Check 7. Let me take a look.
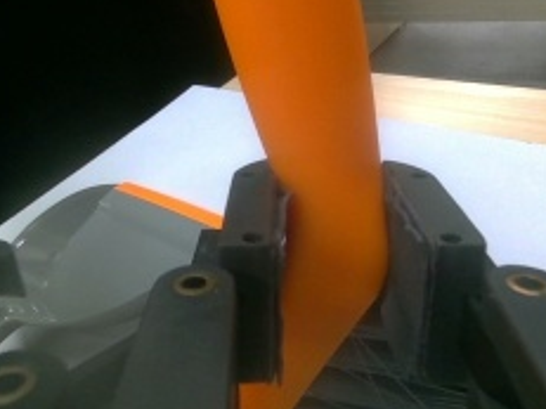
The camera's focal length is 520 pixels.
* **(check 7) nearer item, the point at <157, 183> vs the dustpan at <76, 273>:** dustpan at <76, 273>
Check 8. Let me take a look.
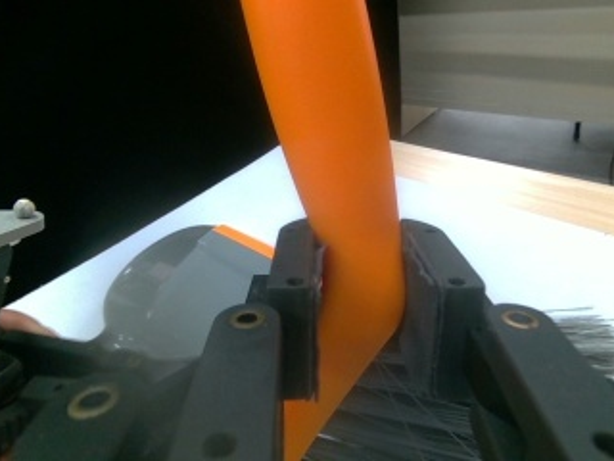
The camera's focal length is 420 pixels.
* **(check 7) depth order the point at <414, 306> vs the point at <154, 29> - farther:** point at <154, 29>
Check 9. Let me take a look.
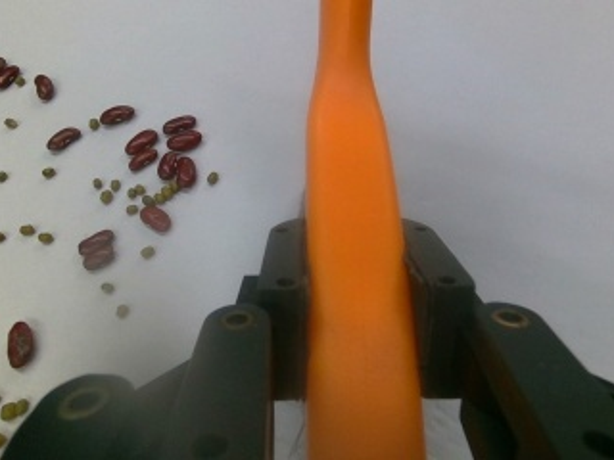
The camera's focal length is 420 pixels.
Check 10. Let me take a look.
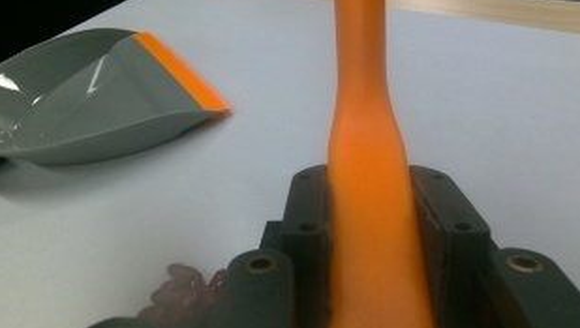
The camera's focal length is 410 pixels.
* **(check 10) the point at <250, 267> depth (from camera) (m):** 0.072
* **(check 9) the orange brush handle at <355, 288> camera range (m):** 0.081
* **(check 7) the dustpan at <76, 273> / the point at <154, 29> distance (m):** 0.725
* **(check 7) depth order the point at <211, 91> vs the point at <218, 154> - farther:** point at <211, 91>
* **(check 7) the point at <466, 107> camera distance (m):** 0.443
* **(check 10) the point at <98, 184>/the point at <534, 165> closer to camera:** point at <534, 165>
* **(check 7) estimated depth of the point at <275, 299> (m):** 0.076
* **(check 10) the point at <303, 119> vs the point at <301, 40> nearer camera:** point at <303, 119>
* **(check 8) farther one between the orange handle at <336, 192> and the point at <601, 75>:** point at <601, 75>
